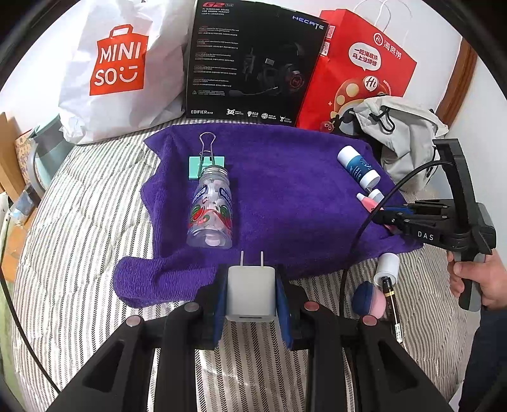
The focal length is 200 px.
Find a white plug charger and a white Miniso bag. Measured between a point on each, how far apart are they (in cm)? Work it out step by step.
White plug charger: pixel (250, 285), depth ≈ 10.0 cm
White Miniso bag: pixel (124, 80), depth ≈ 16.8 cm
Offset across the image ≈ 27.8 cm
Depth offset = 16.8 - 10.0 = 6.8 cm
Total distance = sqrt(offset across the image^2 + depth offset^2) = sqrt(27.8^2 + 6.8^2) = 28.6 cm
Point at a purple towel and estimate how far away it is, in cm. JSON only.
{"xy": [296, 208], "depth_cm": 22.1}
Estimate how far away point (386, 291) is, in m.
0.155
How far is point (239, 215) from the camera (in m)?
0.200
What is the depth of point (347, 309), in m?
0.162
